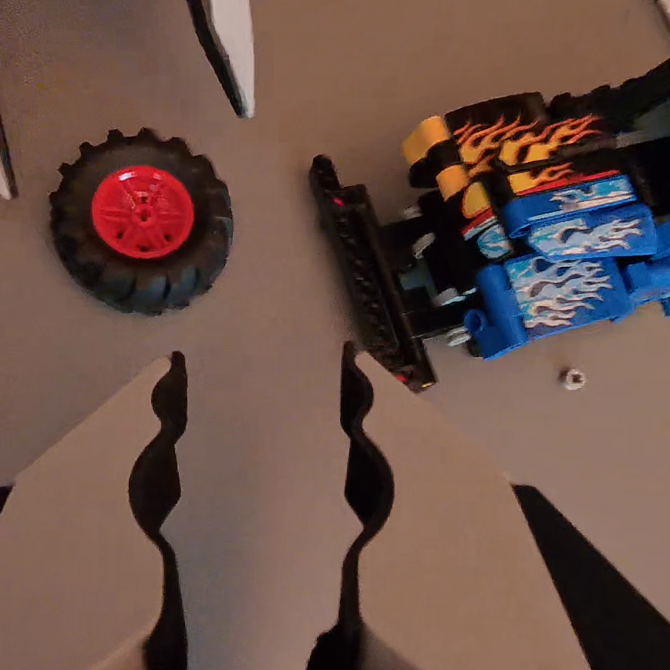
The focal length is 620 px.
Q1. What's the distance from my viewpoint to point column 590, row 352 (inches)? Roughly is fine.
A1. about 10 inches

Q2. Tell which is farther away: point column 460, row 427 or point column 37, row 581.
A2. point column 460, row 427

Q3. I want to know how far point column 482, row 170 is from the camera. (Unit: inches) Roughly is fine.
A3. about 8 inches

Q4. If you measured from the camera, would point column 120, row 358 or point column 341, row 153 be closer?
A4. point column 120, row 358

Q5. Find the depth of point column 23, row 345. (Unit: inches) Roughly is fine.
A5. about 7 inches

